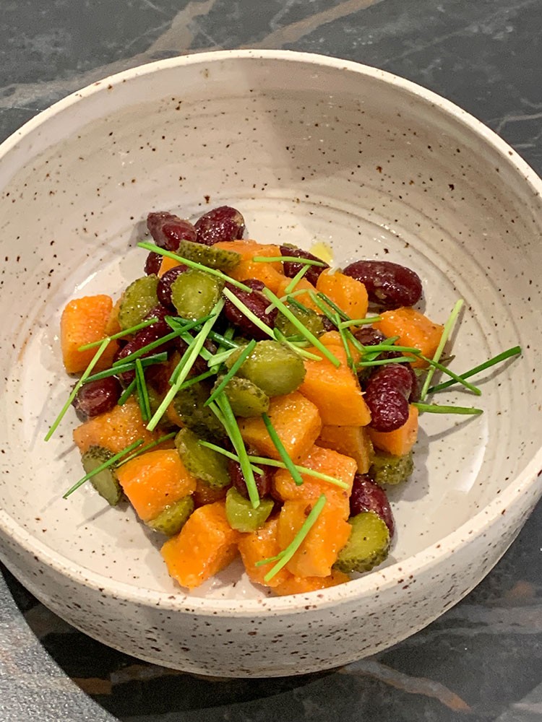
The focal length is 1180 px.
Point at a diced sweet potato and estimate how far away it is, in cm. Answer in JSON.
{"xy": [201, 546], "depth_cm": 25.2}
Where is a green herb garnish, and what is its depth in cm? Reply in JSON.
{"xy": [76, 388], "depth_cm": 27.5}
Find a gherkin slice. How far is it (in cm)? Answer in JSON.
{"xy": [209, 255], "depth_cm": 27.3}
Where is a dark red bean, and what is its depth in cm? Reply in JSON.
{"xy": [387, 282], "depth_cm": 28.7}
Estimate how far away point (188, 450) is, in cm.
25.7
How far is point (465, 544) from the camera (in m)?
0.23
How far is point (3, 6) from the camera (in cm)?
38.3
